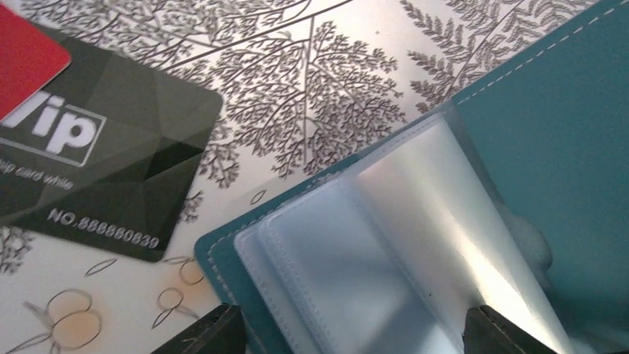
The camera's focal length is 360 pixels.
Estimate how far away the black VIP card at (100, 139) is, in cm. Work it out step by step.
Real span ≈ 5.3 cm
Edge pixels: (63, 238), (131, 60)
Span in pixels = √((131 - 63)² + (238 - 60)²) = 191 px
Depth = focal length · real span / span in pixels = 360 · 5.3 / 191 = 10.0 cm
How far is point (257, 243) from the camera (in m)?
0.09
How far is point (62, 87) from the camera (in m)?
0.10
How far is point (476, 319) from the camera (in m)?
0.09
